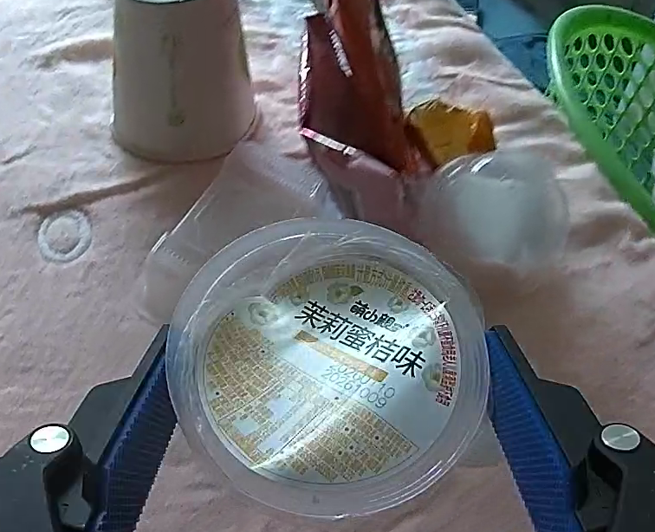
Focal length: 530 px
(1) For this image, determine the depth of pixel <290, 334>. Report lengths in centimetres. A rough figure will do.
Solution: 11 centimeters
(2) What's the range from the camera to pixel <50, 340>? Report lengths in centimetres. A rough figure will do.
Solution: 19 centimeters
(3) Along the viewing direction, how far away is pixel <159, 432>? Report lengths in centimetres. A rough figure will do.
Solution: 10 centimeters
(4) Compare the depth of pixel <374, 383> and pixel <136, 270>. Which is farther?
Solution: Pixel <136, 270>
